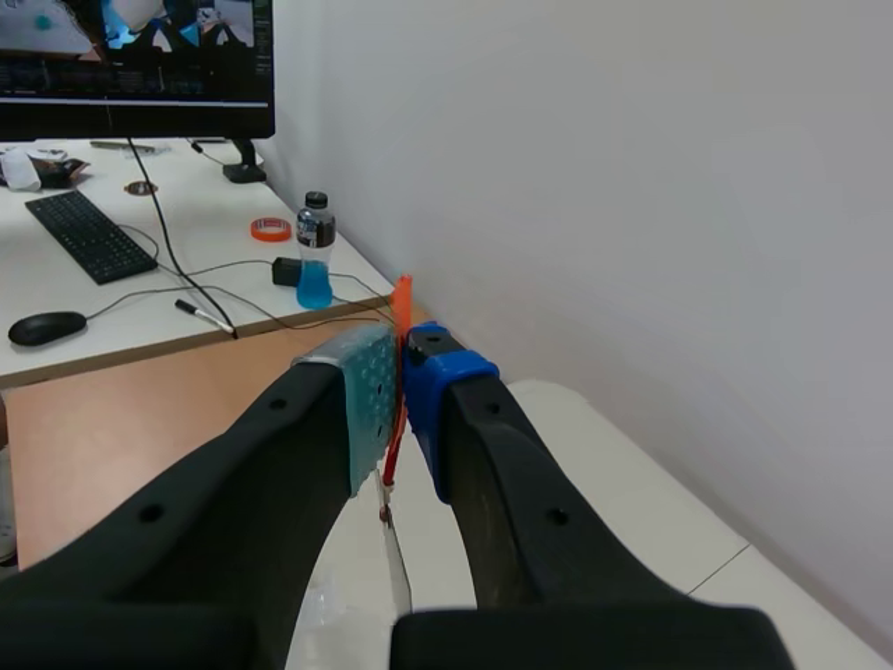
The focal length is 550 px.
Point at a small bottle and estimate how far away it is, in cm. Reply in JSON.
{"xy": [314, 219], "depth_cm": 95.2}
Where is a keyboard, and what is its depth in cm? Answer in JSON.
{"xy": [109, 257], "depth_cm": 105.4}
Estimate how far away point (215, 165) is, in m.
1.543
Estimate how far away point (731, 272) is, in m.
0.598
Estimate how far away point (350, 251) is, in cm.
125.5
